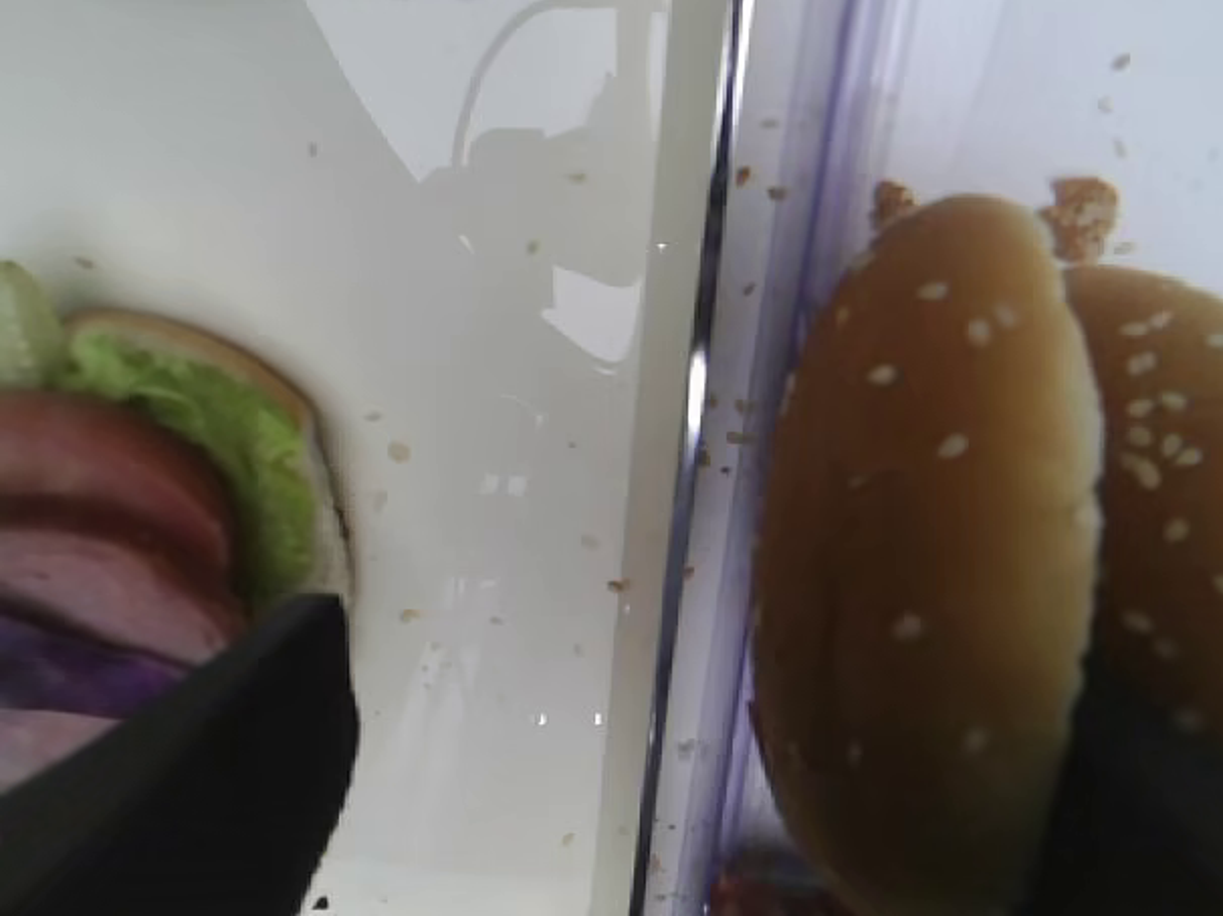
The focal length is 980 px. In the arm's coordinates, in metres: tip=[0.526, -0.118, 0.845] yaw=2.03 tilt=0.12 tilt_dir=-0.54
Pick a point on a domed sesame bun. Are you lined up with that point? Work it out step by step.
Domed sesame bun: at (925, 557)
Spot straight below the gripper: (685, 422)
Offset right in the picture ≈ 0.026 m
Offset up in the picture ≈ 0.031 m (measured in the arm's xy plane; from this camera angle, the point appears below the landing spot)
Picture right, in the arm's axes = (cos(yaw), sin(yaw)) = (cos(2.03), sin(2.03)) = (-0.443, 0.896)
Picture up, in the arm's axes = (-sin(yaw), cos(yaw)) = (-0.896, -0.443)
Move = offset right · picture right + offset up · picture up = 0.026 · (-0.443, 0.896) + 0.031 · (-0.896, -0.443) = (-0.039, 0.010) m
Target = tip + move = (0.526, -0.118) + (-0.039, 0.010) = (0.487, -0.108) m
Length of the move = √((-0.039)² + 0.010²) = 0.040 m
Lined up (within 0.02 m)? 0.040 ≥ 0.02, so no
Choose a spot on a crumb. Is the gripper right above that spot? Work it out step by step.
Crumb: at (1082, 214)
Spot straight below the gripper: (685, 422)
Offset right in the picture ≈ 0.065 m
Offset up in the picture ≈ 0.038 m
Picture right, in the arm's axes = (cos(yaw), sin(yaw)) = (cos(2.03), sin(2.03)) = (-0.443, 0.896)
Picture up, in the arm's axes = (-sin(yaw), cos(yaw)) = (-0.896, -0.443)
Move = offset right · picture right + offset up · picture up = 0.065 · (-0.443, 0.896) + 0.038 · (-0.896, -0.443) = (-0.063, 0.041) m
Target = tip + move = (0.526, -0.118) + (-0.063, 0.041) = (0.463, -0.077) m
Length of the move = √((-0.063)² + 0.041²) = 0.075 m
Lined up (within 0.02 m)? 0.075 ≥ 0.02, so no
